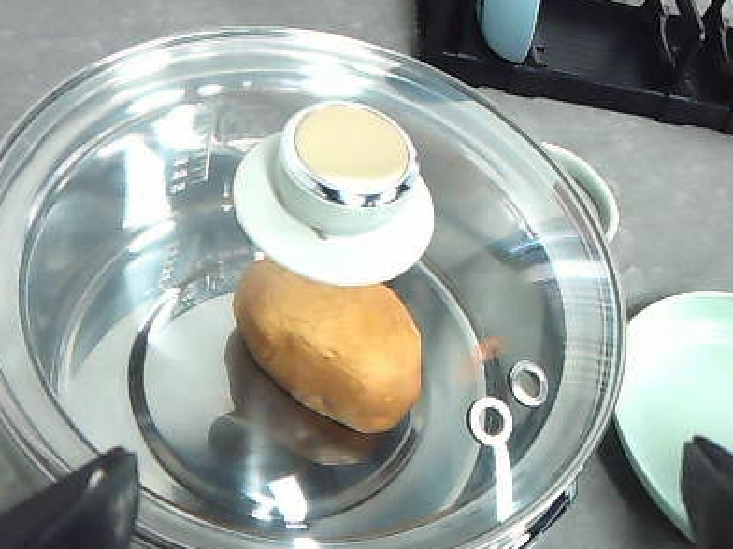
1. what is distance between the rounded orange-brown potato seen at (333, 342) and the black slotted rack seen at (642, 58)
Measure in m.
My estimate is 0.457 metres.
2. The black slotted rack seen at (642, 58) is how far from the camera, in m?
Around 0.681 metres.
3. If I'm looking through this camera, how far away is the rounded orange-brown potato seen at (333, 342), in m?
Estimated at 0.349 metres.
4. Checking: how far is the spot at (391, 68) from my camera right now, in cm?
Somewhere near 39.9 centimetres.
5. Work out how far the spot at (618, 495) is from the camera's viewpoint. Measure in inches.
Roughly 17.8 inches.
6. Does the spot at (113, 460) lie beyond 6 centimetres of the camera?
yes
